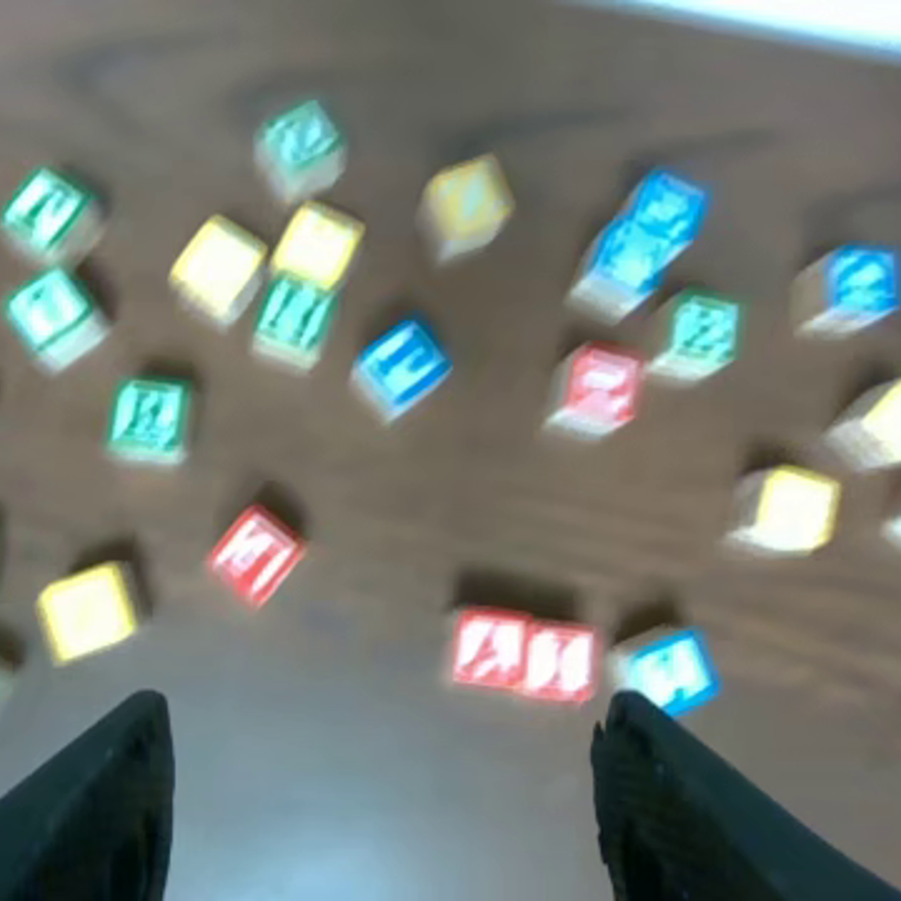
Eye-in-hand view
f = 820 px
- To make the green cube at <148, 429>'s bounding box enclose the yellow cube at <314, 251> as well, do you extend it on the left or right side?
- right
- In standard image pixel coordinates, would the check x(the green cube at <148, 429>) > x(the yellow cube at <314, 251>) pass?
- no
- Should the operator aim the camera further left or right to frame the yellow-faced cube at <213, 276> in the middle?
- left
